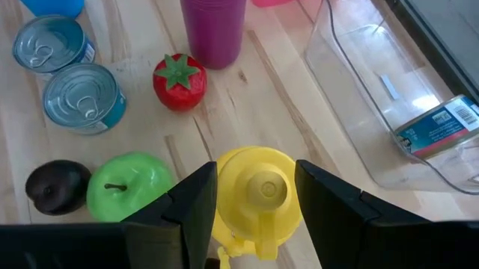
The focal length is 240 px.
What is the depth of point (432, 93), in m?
0.351
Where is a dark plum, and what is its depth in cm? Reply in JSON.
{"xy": [55, 186], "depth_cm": 23.8}
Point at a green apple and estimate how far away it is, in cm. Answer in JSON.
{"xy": [123, 196], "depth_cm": 21.8}
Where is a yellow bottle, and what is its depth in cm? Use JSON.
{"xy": [257, 192], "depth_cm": 11.0}
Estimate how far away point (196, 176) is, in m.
0.088
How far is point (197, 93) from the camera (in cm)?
27.7
